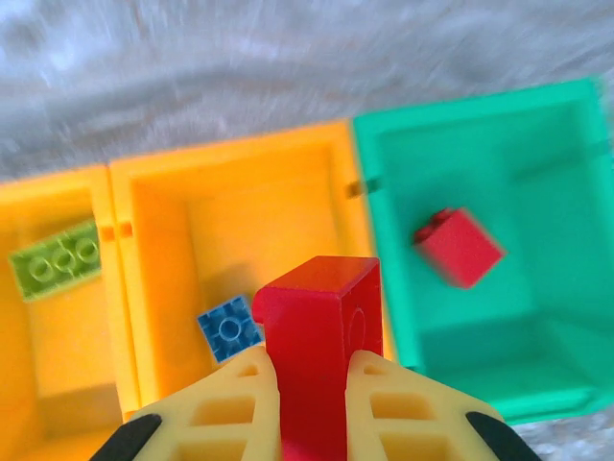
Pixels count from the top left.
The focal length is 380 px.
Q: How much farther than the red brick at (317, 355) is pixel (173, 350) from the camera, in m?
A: Pixel (173, 350) is 0.116 m farther back.
